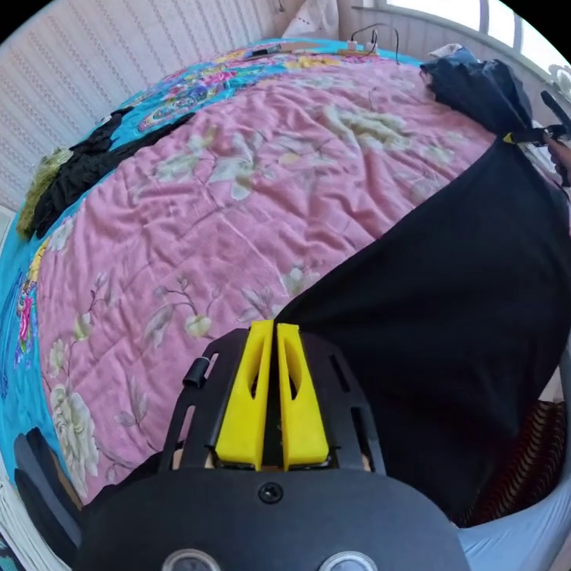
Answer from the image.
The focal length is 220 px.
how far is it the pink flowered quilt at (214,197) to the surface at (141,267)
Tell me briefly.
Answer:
Looks like 15.8 cm.
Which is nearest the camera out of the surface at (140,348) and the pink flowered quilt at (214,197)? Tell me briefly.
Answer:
The surface at (140,348) is in front.
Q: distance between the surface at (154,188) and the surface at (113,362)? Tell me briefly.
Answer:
roughly 32.3 cm
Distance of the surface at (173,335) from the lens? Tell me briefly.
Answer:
Approximately 23.8 cm.
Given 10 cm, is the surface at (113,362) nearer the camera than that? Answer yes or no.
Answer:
no
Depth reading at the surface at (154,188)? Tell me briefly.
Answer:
It's roughly 36.4 cm from the lens.
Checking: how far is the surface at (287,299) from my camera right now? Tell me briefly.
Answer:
Somewhere near 24.1 cm.
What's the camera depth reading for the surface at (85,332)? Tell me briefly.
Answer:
Close to 27.2 cm.
